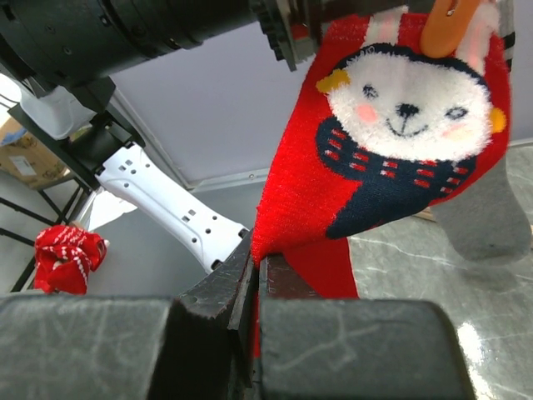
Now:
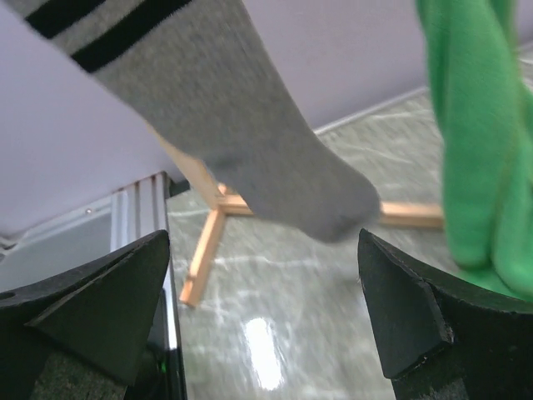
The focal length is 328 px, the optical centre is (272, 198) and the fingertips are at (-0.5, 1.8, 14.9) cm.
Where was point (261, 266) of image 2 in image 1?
[391, 251]
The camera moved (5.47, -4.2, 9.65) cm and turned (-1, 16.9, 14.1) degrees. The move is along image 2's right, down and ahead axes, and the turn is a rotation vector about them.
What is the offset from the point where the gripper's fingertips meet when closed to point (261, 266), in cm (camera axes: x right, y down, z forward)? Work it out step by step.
In image 1: (391, 251)
Lens distortion: small
With the camera's turn undone = (391, 251) rotated by (1, -16.9, -14.1) degrees = (298, 225)
Disparity in y = 225 - 266 = -41 px
Pixels from centre = 225 - 198 = 27 px
Depth = (focal length * move down - pixels from centre * move ahead) / disparity = (328 * (-4.2) - 27 * 9.65) / (-41) = (-1377.6 - 260.55) / (-41) = -1638.15 / (-41) = 40.0 cm
Right of the camera = (x - centre x) * depth / focal length = (261 - 272) * 40.0 / 328 = -1.3 cm
Down from the camera = (y - centre y) * depth / focal length = (266 - 198) * 40.0 / 328 = 8.3 cm
From the fingertips = (right, down, depth) - fingertips = (-1.3, 8.3, 40.0) - (-0.5, 1.8, 14.9) = (-0.8, 6.5, 25.1) cm
Would the fingertips close on that exact spot? no
